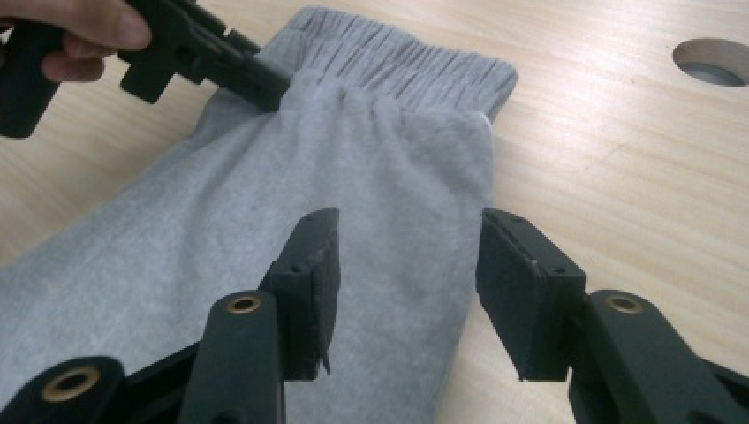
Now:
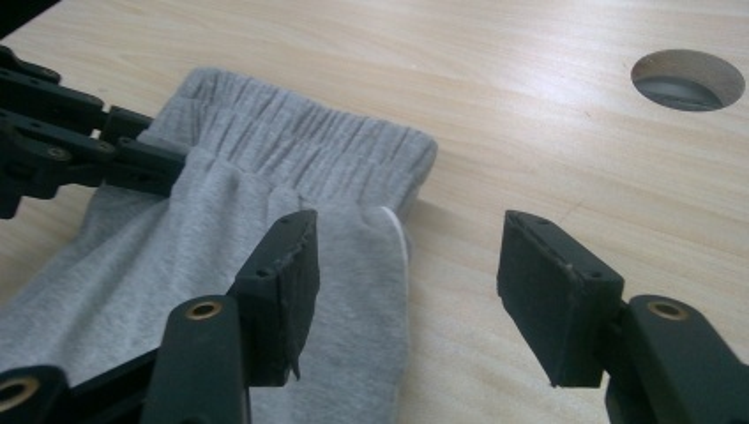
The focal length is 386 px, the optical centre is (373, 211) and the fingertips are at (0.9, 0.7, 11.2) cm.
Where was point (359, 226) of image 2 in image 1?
[460, 120]
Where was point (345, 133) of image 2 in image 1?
[440, 62]
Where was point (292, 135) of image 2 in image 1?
[394, 60]
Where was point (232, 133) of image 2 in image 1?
[340, 57]
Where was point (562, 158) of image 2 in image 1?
[610, 111]
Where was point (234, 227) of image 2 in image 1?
[341, 127]
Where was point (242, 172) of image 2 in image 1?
[350, 86]
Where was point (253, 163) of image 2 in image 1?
[359, 79]
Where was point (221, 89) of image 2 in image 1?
[329, 24]
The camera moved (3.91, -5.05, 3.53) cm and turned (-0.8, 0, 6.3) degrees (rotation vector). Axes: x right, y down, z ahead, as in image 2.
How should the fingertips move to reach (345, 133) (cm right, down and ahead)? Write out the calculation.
Same point in image 1: (440, 62)
Lens distortion: small
With the camera's turn undone = (440, 62) rotated by (0.8, 0, -6.3) degrees = (423, 49)
Parallax in y = 49 - 133 = -84 px
Pixels from centre = 49 - 211 = -162 px
Depth = (focal length × move down - pixels from centre × move ahead) / parallax = (386 × (-5.05) - (-162) × 3.53) / (-84) = (-1949.3 - (-571.86)) / (-84) = -1377.44 / (-84) = 16.4 cm
Right of the camera = (x - centre x) × depth / focal length = (345 - 373) × 16.4 / 386 = -1.2 cm
Down from the camera = (y - centre y) × depth / focal length = (133 - 211) × 16.4 / 386 = -3.3 cm
Offset = (right, down, depth) - fingertips = (-1.2, -3.3, 16.4) - (0.9, 0.7, 11.2) = (-2.1, -4.0, 5.2) cm
Between the fingers? no
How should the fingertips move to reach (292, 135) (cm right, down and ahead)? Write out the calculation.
Same point in image 1: (394, 60)
Lens distortion: small
With the camera's turn undone = (394, 60) rotated by (0.8, 0, -6.3) degrees = (377, 52)
Parallax in x = 377 - 292 = 85 px
Pixels from centre = 377 - 373 = 4 px
Depth = (focal length × move right - pixels from centre × move ahead) / parallax = (386 × 3.91 - 4 × 3.53) / 85 = (1509.26 - 14.12) / 85 = 1495.14 / 85 = 17.6 cm
Right of the camera = (x - centre x) × depth / focal length = (292 - 373) × 17.6 / 386 = -3.7 cm
Down from the camera = (y - centre y) × depth / focal length = (135 - 211) × 17.6 / 386 = -3.5 cm
Offset = (right, down, depth) - fingertips = (-3.7, -3.5, 17.6) - (0.9, 0.7, 11.2) = (-4.6, -4.2, 6.4) cm
Between the fingers? no
